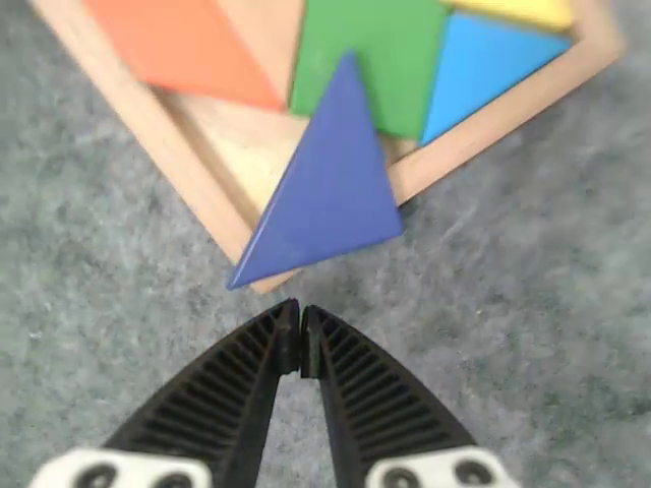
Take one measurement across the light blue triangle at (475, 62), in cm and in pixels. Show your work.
Real size ≈ 2.4 cm
Edge pixels: (447, 20), (497, 96)
Size in the image = √((497 - 447)² + (96 - 20)²) = 91 px
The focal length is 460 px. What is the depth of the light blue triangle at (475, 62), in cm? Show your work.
Distance = focal length × real size / size in the image = 460 × 2.4 / 91 = 12.1 cm
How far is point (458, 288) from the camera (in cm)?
14.3
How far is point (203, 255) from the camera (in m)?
0.135
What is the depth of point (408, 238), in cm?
13.9
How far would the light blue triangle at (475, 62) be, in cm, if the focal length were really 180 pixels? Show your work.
Distance = focal length × real size / size in the image = 180 × 2.4 / 91 = 4.7 cm
